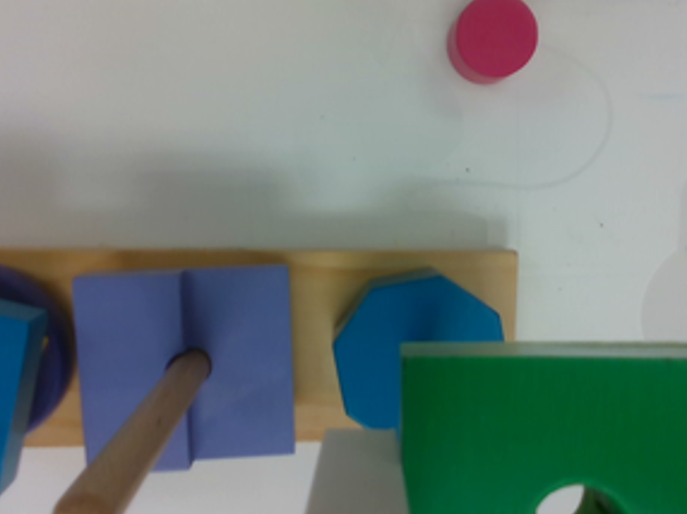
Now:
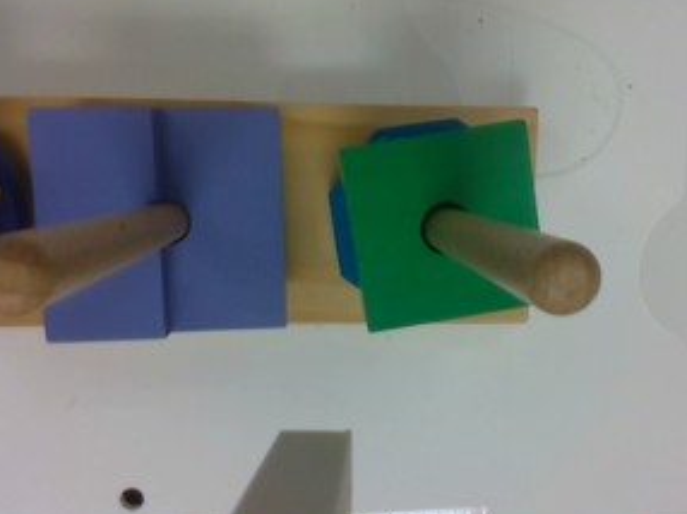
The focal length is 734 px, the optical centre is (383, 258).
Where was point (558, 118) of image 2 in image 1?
[538, 254]
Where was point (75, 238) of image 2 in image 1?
[125, 465]
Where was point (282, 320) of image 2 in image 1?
[290, 447]
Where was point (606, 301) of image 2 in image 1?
hidden
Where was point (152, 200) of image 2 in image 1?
[179, 352]
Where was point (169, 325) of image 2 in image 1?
[192, 455]
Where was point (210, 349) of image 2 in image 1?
[226, 459]
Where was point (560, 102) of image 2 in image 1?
[539, 239]
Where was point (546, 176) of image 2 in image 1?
[527, 304]
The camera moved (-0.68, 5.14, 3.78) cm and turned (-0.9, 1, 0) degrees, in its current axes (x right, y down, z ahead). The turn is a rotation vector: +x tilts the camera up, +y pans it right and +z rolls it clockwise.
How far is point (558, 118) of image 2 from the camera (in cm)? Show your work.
Match in image 1: (538, 254)
Lens distortion: small
Corrected for the turn = (538, 254) rotated by (0.9, -1, 0) degrees = (525, 243)
Parallax in y = 243 − 118 = 125 px
Pixels from centre = 243 − 258 = -15 px
Depth = (focal length × move down − pixels from centre × move ahead) / parallax = (734 × 5.14 − (-15) × 3.78) / 125 = (3772.76 − (-56.7)) / 125 = 3829.46 / 125 = 30.6 cm
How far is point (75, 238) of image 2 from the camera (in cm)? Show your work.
Match in image 1: (125, 465)
Lens distortion: small
Corrected for the turn = (125, 465) rotated by (0.9, -1, 0) degrees = (112, 454)
Parallax in y = 454 − 238 = 216 px
Pixels from centre = 454 − 258 = 196 px
Depth = (focal length × move down − pixels from centre × move ahead) / parallax = (734 × 5.14 − 196 × 3.78) / 216 = (3772.76 − 740.88) / 216 = 3031.88 / 216 = 14.0 cm
